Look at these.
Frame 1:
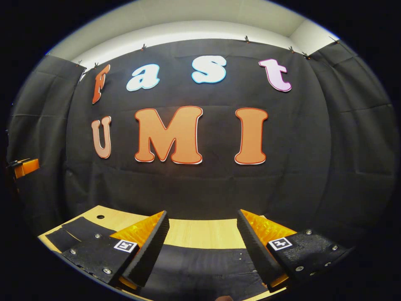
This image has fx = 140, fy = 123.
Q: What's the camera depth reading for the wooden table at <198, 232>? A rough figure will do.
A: 529 mm
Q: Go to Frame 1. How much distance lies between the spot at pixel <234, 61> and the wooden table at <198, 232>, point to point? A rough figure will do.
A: 1057 mm
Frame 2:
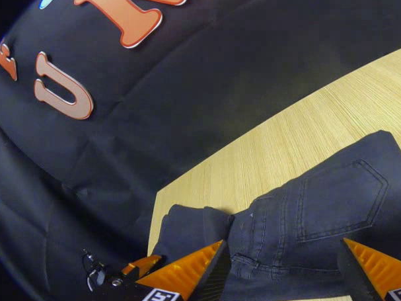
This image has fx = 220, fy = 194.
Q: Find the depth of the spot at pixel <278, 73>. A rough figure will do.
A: 428 mm
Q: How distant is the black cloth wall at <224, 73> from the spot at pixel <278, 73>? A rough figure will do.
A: 123 mm
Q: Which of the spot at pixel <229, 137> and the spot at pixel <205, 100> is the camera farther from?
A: The spot at pixel <229, 137>
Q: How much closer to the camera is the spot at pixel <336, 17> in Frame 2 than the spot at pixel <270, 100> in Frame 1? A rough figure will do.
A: 292 mm
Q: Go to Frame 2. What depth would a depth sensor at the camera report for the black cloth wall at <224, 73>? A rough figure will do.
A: 447 mm
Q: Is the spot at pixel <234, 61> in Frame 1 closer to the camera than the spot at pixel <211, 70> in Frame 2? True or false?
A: False
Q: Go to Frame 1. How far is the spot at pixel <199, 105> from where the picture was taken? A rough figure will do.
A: 594 mm
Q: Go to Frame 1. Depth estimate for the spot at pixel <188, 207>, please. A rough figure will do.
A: 639 mm
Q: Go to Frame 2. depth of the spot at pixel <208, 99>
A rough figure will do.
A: 510 mm
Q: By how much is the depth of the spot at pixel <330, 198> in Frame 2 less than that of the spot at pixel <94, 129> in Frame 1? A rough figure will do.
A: 490 mm
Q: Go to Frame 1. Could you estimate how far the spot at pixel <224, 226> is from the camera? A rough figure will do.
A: 582 mm
